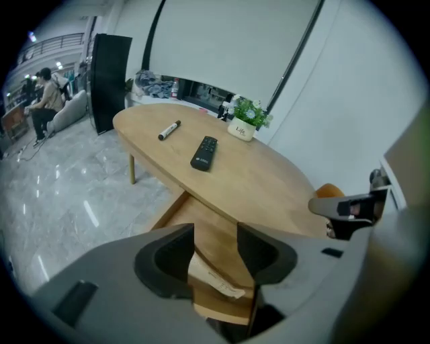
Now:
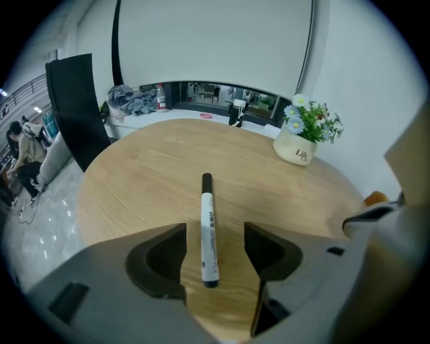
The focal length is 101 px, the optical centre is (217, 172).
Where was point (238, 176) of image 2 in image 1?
[193, 127]
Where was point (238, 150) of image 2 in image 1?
[203, 122]
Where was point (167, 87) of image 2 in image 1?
[182, 82]
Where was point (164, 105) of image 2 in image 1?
[175, 95]
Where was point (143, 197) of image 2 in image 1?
[150, 121]
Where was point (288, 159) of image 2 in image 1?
[234, 134]
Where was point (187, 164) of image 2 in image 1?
[173, 119]
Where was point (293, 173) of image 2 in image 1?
[229, 138]
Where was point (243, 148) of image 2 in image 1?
[207, 123]
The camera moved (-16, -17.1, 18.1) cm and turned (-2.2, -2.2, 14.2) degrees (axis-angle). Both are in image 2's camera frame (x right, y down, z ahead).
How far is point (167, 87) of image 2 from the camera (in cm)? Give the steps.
Same point in image 1: (182, 82)
Lens distortion: too large to triangulate
Depth ~ 62.1 cm
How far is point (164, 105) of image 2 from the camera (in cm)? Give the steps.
Same point in image 1: (175, 95)
Lens distortion: too large to triangulate
Depth ~ 65.3 cm
